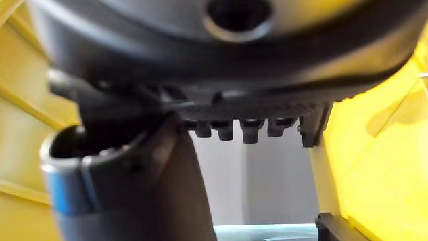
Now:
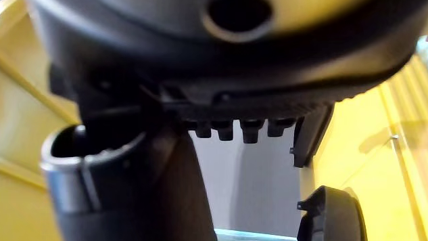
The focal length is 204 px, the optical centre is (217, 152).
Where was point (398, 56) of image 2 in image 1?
on the gripper
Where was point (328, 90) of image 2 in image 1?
on the gripper
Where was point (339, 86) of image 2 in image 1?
on the gripper
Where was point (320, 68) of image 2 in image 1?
on the gripper
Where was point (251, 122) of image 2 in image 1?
on the gripper
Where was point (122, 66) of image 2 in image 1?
on the gripper
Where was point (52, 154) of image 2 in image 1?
on the gripper
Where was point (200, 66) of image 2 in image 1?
on the gripper
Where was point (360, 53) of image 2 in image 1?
on the gripper
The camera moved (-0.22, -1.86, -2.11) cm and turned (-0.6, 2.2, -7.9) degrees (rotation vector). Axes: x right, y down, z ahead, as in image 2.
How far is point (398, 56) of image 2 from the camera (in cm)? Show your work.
In image 1: it moves with the camera, so can't triangulate
Depth: about 5.4 cm
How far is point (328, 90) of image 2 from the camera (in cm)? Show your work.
In image 1: it moves with the camera, so can't triangulate
Depth: about 5.5 cm
